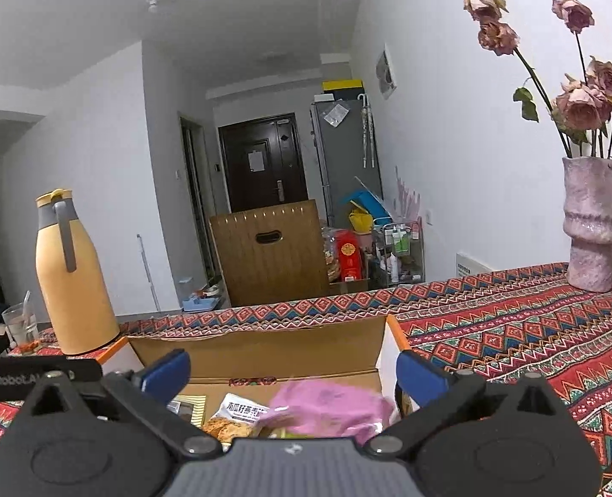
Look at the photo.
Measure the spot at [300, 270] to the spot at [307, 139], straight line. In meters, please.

3.81

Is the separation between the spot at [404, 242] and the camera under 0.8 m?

No.

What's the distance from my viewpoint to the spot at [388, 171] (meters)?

2.55

